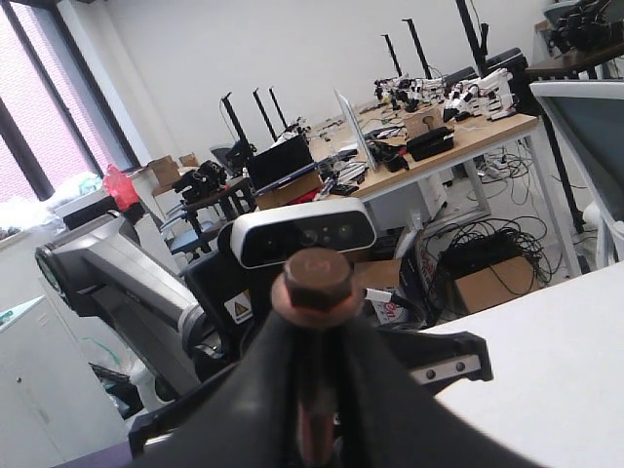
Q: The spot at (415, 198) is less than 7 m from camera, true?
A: yes
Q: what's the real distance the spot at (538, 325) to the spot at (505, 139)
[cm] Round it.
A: 121 cm
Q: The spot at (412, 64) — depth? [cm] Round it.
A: 461 cm
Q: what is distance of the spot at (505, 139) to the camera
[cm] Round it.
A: 176 cm
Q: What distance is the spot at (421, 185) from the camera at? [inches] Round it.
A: 124 in
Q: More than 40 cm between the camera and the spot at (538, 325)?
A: yes
